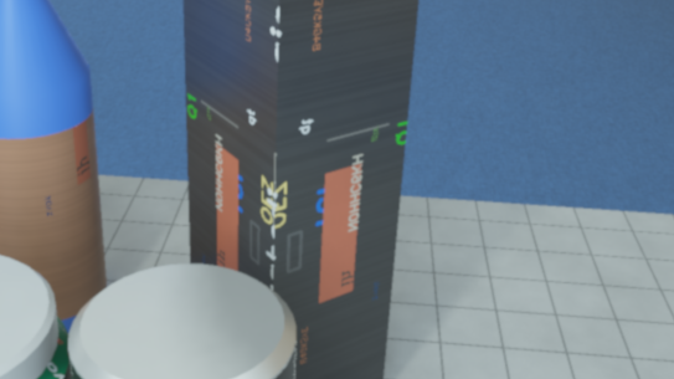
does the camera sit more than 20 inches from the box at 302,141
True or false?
false
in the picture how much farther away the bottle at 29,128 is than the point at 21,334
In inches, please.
4.2
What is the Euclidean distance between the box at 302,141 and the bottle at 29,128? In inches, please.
5.3
